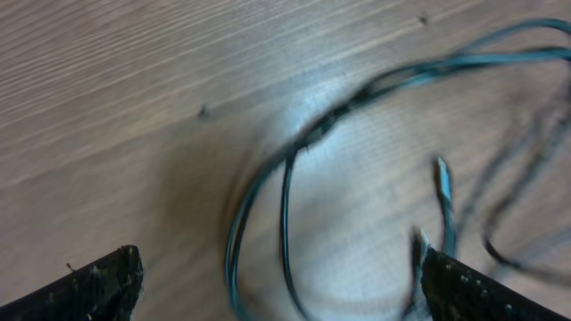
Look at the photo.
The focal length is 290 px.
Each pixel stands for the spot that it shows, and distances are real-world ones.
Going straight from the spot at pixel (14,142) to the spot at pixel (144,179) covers 3.9 in.
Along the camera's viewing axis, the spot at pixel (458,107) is 8.9 in out.
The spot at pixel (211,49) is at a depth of 8.5 in.
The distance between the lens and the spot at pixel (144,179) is 8.7 in.
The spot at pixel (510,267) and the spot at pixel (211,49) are 11.5 in apart.
